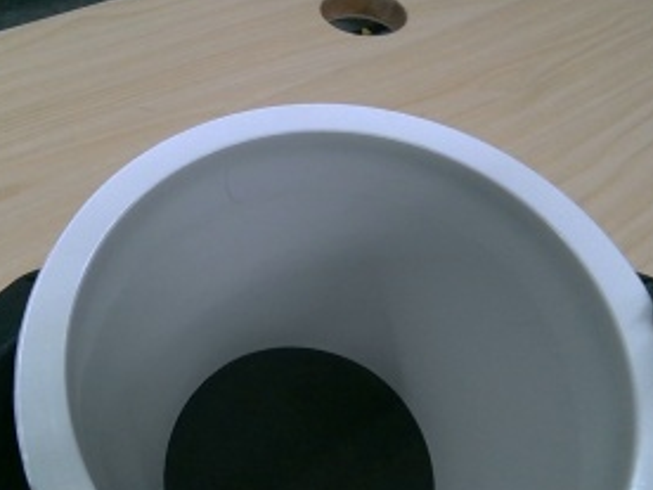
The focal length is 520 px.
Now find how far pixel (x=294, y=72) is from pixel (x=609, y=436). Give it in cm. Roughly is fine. Straight line: 23 centimetres.
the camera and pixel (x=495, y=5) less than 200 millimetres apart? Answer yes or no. no
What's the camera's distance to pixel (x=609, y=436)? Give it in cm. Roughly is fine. It's roughly 7 centimetres from the lens.
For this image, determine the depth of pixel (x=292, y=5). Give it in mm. 299 millimetres.
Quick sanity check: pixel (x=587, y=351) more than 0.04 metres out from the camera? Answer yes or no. yes
